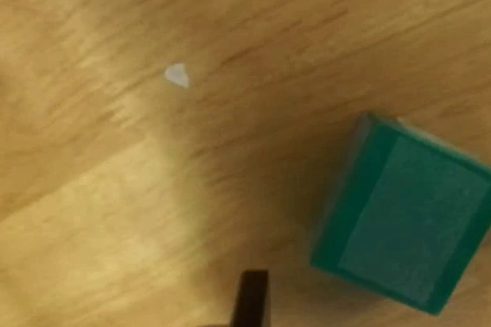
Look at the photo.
The distance between the lens and the green cube at (413, 219) is 142 millimetres.
The green cube at (413, 219) has a width of 38 millimetres.
